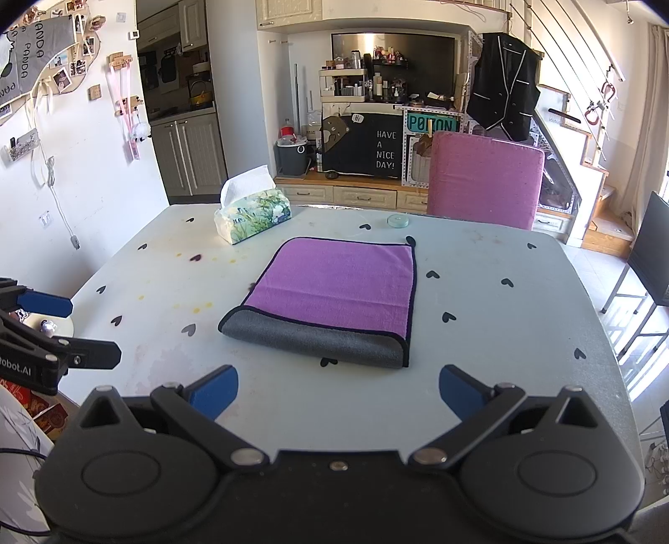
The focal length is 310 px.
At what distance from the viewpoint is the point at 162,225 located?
0.813 metres

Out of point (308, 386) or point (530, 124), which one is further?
point (530, 124)

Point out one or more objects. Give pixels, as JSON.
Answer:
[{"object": "wall", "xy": [84, 126]}]

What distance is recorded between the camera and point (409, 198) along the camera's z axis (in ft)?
7.245

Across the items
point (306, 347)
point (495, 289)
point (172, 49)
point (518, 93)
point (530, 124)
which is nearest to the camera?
point (306, 347)

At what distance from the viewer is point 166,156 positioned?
2.418 m

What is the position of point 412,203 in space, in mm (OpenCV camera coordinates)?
(532, -653, 2227)

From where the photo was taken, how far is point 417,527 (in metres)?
0.038

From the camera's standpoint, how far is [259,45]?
1662 millimetres

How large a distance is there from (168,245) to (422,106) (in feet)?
6.193

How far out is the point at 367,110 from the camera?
1.924m

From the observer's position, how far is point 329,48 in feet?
6.427

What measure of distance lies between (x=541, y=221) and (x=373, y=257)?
6.978 feet

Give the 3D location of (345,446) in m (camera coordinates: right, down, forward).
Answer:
(0.006, 0.191, 0.348)

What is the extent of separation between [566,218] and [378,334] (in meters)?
2.370

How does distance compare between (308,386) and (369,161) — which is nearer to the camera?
(308,386)

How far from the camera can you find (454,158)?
5.593ft

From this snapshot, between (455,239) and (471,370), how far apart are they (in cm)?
36.5
